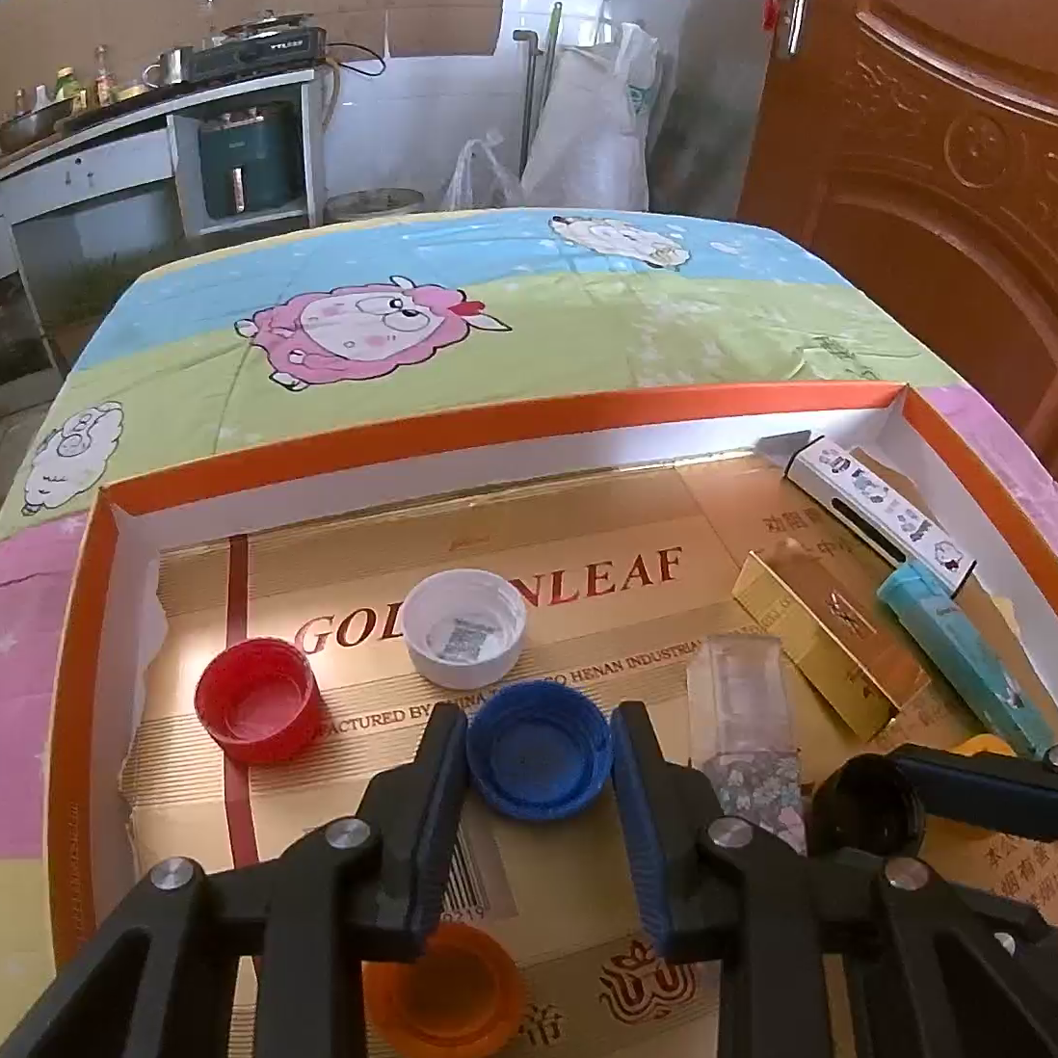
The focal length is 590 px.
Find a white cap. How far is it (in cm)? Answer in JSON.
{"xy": [465, 627], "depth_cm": 14.0}
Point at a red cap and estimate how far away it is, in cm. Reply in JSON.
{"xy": [258, 700], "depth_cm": 12.8}
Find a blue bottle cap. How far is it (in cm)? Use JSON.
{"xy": [541, 748], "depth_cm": 12.2}
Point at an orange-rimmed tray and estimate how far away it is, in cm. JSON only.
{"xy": [512, 425], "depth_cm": 17.1}
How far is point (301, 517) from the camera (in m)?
0.17
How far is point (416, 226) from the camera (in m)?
0.35
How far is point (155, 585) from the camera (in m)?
0.15
